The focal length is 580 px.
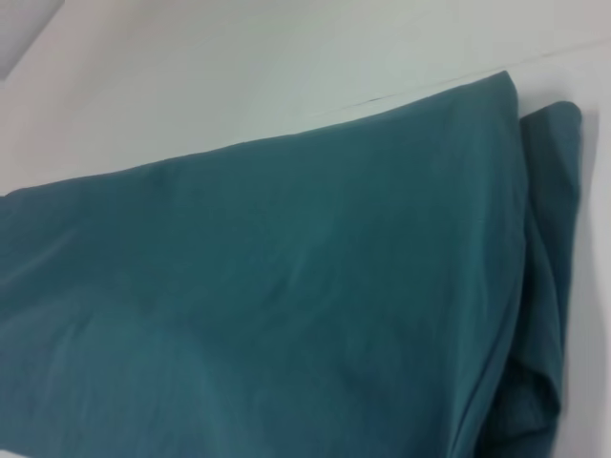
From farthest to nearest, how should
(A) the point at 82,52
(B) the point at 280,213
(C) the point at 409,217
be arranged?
(A) the point at 82,52, (B) the point at 280,213, (C) the point at 409,217

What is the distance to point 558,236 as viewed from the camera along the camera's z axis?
256mm

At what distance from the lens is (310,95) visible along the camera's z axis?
435 mm

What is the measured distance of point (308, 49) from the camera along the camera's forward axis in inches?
18.88

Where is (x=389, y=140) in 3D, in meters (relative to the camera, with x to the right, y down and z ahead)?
(0.043, -0.050, 0.317)

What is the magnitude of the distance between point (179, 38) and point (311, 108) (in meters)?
0.291

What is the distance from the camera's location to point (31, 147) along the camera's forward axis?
675 mm

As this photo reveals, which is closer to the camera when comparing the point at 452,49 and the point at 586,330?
the point at 586,330

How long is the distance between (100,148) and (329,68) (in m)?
0.259

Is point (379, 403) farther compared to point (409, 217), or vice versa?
point (409, 217)

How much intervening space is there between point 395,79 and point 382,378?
231 mm

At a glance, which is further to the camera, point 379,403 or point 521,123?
point 521,123

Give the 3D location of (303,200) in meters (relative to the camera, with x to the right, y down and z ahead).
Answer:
(-0.004, -0.017, 0.322)

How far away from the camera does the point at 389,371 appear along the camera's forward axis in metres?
0.230

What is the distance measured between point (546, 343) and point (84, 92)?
62.9 cm

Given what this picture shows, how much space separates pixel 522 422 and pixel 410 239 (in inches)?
3.52

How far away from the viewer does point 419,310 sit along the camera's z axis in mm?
242

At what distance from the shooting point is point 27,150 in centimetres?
67.6

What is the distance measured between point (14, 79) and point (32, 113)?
0.190 m

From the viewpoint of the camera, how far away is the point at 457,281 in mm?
239

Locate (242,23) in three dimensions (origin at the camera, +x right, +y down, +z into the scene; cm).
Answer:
(-6.9, -20.8, 58.2)

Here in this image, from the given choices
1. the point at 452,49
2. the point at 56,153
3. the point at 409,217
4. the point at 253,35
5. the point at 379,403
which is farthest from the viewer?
the point at 56,153

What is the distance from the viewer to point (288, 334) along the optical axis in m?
0.268
